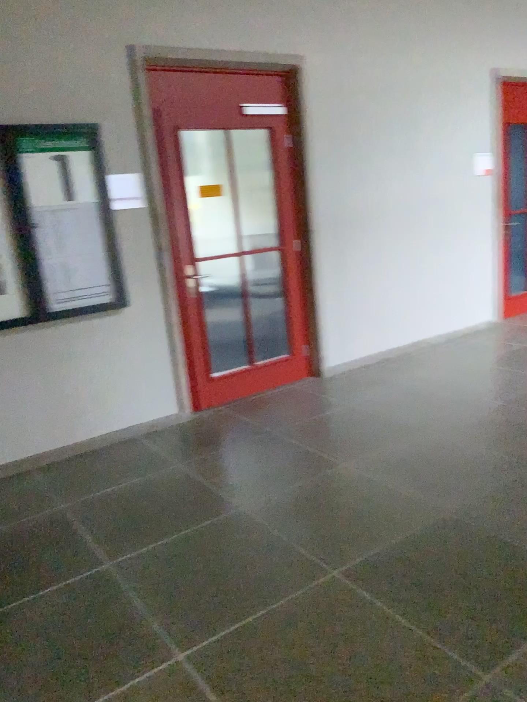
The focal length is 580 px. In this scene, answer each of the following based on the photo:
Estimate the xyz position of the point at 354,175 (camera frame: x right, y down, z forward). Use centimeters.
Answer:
(76, -140, 486)

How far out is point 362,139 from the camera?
485cm

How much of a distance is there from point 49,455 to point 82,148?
6.27 ft

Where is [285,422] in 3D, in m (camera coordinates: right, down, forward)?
(0.16, 0.53, 3.92)

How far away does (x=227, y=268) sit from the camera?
178 inches

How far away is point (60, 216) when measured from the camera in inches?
139

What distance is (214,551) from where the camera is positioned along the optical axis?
98.8 inches

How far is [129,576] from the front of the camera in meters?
2.39

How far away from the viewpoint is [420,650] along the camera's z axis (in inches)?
73.4

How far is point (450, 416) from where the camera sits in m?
3.70

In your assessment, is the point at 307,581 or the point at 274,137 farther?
the point at 274,137

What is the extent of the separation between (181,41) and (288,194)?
4.28ft

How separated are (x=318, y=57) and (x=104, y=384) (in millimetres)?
2962

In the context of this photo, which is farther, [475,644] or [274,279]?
[274,279]

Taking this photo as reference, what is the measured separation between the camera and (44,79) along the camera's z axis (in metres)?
3.39

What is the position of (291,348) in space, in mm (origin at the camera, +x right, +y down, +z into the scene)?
(236, 41, 4805)

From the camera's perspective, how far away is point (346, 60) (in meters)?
4.66

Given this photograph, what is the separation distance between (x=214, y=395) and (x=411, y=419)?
1.51m

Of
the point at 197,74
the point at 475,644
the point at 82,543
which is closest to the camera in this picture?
the point at 475,644

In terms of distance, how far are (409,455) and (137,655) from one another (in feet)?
6.00

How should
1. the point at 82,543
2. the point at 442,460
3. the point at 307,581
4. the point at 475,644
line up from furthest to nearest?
1. the point at 442,460
2. the point at 82,543
3. the point at 307,581
4. the point at 475,644

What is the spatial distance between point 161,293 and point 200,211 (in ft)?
2.22

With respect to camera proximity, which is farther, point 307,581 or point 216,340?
point 216,340
